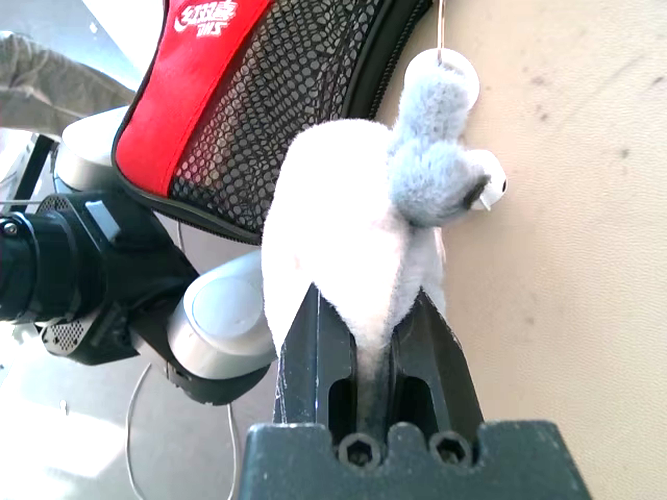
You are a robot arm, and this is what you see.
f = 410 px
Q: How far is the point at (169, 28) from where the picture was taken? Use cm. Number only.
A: 19.4
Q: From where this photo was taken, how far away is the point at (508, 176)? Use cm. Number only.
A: 13.1
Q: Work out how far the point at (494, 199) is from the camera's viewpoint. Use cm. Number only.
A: 13.1
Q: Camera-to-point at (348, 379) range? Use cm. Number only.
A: 8.2
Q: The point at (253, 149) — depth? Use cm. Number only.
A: 16.9
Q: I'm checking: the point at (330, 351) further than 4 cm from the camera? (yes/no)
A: yes
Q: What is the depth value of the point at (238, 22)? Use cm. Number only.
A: 17.2
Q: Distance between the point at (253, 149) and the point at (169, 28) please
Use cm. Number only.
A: 8.3
